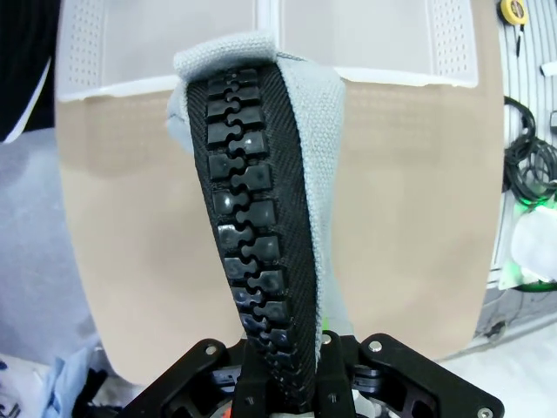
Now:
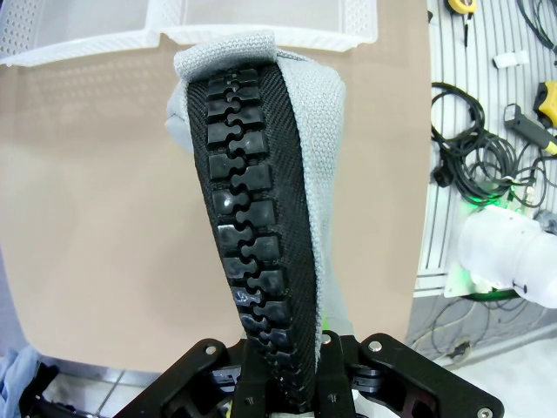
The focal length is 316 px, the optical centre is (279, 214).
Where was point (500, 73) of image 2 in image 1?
[547, 81]
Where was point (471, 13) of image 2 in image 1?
[522, 25]
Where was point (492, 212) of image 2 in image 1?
[541, 212]
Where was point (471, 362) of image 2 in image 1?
[506, 340]
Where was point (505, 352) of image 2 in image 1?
[537, 330]
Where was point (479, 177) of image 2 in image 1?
[529, 179]
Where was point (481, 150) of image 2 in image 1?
[532, 155]
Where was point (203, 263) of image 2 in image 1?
hidden
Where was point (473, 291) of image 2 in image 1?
[521, 283]
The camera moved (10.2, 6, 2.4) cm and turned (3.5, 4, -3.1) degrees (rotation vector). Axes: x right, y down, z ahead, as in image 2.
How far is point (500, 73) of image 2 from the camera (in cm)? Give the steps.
Same point in image 1: (547, 81)
Lens distortion: too large to triangulate
Depth by eye ≈ 49.3 cm
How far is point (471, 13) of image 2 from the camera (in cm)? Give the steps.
Same point in image 1: (522, 25)
Lens distortion: too large to triangulate
Depth by eye ≈ 42.8 cm
